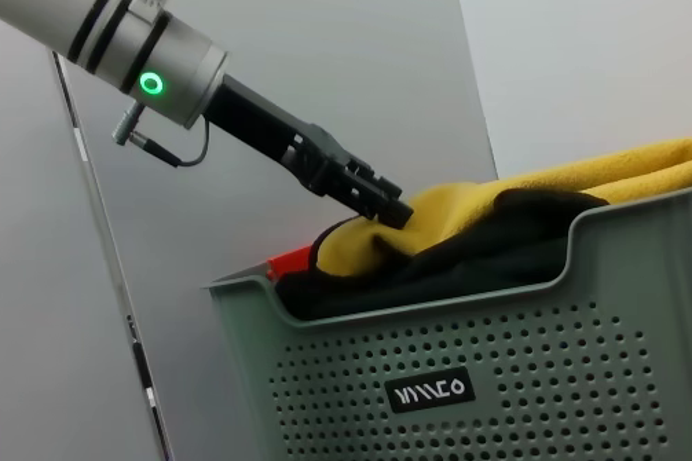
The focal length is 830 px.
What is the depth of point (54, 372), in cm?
69.7
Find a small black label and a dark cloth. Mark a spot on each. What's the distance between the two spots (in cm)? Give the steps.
Small black label: pixel (438, 388), depth ≈ 50.6 cm
Dark cloth: pixel (516, 247), depth ≈ 50.3 cm
Difference across the image ≈ 9.8 cm
Depth difference = 50.6 - 50.3 = 0.3 cm
Distance = sqrt(difference across the image^2 + depth difference^2) = sqrt(9.8^2 + 0.3^2) = 9.8 cm
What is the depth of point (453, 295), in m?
0.493
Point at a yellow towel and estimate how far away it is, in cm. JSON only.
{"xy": [611, 178], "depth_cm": 56.1}
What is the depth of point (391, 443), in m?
0.531
